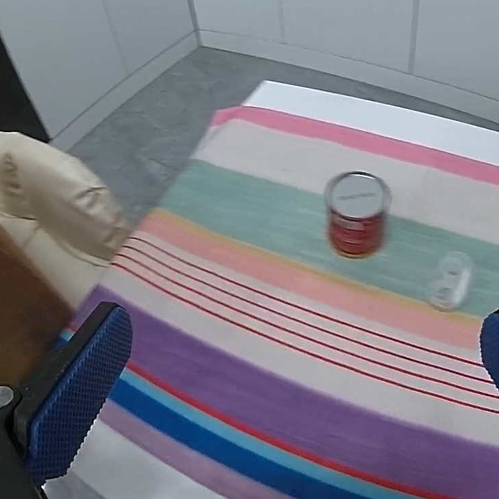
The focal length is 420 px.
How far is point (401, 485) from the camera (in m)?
0.25
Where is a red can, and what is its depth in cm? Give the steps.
Location: (356, 197)
Edge pixels: (358, 171), (358, 256)
Apparent size = 256 - 171 = 85 px
Actual size: about 7.9 cm
Depth = focal length * actual size / apparent size = 420 * 7.9 / 85 = 39.0 cm
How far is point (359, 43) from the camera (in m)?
1.28
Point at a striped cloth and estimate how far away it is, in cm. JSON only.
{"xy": [299, 378], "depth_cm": 31.8}
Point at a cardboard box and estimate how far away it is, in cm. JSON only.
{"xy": [12, 307], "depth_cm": 28.5}
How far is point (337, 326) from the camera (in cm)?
34.7
